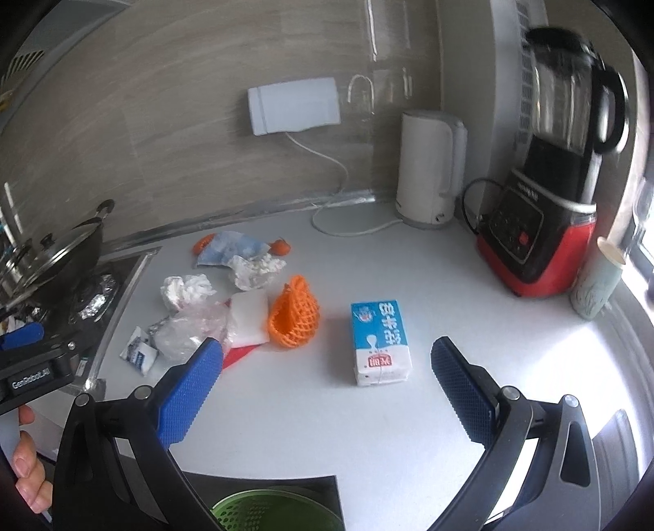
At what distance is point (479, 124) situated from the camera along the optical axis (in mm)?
391

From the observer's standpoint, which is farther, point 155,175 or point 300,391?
point 155,175

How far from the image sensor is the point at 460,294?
1.243 ft

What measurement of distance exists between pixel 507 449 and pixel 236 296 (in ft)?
1.316

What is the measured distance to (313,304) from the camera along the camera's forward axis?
0.350 meters

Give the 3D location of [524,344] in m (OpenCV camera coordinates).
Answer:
(0.303, 0.114, 0.284)

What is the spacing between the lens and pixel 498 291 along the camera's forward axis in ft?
1.222

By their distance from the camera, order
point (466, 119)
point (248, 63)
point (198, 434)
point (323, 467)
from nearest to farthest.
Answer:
point (323, 467) < point (198, 434) < point (248, 63) < point (466, 119)

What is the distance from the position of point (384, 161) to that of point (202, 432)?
66.6 cm

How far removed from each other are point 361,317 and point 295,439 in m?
0.172

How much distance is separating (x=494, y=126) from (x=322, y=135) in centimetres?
38.4

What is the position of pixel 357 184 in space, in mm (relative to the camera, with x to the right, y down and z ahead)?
(80, -220, 623)

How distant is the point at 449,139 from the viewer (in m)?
0.373

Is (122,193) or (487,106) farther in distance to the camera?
(122,193)

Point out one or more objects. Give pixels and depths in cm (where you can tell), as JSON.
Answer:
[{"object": "milk carton", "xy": [380, 342], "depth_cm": 28.3}, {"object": "red-black blender", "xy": [544, 229]}, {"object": "pale green cup", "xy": [596, 286]}]

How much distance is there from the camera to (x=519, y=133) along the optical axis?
0.357m

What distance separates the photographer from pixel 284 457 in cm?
22.1

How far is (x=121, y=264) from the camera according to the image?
529 millimetres
